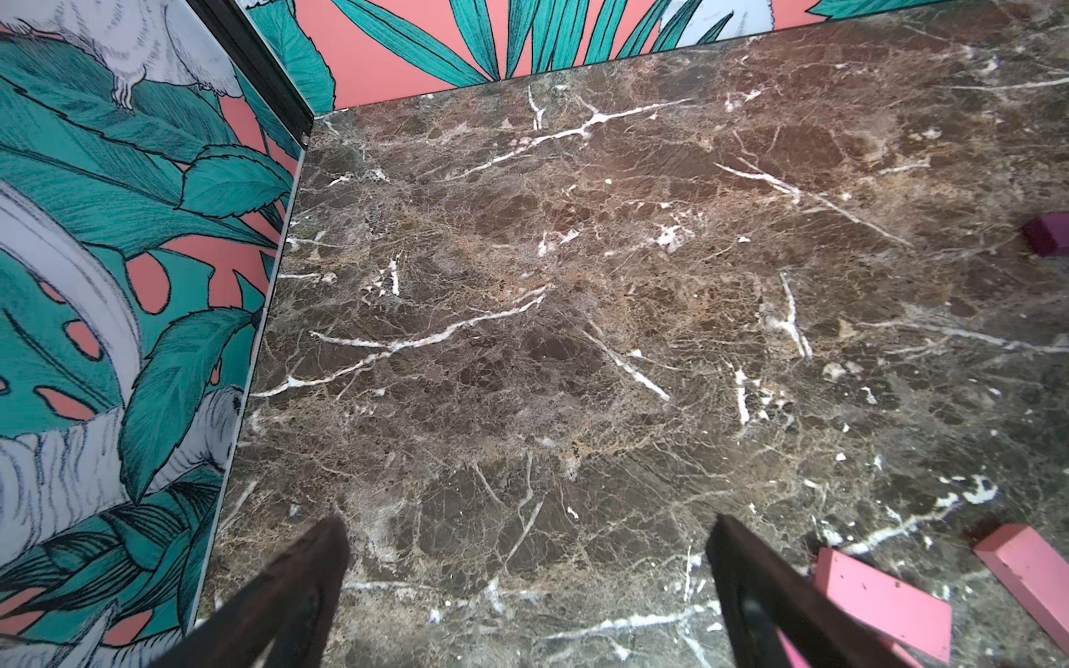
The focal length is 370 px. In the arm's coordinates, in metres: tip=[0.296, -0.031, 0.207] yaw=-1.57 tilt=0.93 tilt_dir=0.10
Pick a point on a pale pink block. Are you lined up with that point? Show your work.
Pale pink block: at (877, 599)
Spot straight below the gripper: (560, 526)
Error right in the picture: about 0.184 m
Error up in the picture: about -0.036 m
Picture right, in the arm's axes = (cos(yaw), sin(yaw)) = (cos(-1.57), sin(-1.57)) = (0.001, -1.000)
Picture up, in the arm's axes = (-sin(yaw), cos(yaw)) = (1.000, 0.001)
Move = error right * picture right + error up * picture up = 0.184 * (0.001, -1.000) + (-0.036) * (1.000, 0.001) = (-0.036, -0.184) m
Goal = tip + move = (0.296, -0.031) + (-0.036, -0.184) = (0.260, -0.215) m
Length of the move = sqrt((-0.036)^2 + (-0.184)^2) = 0.187 m
Lined up (within 0.02 m)? 0.187 >= 0.02, so no
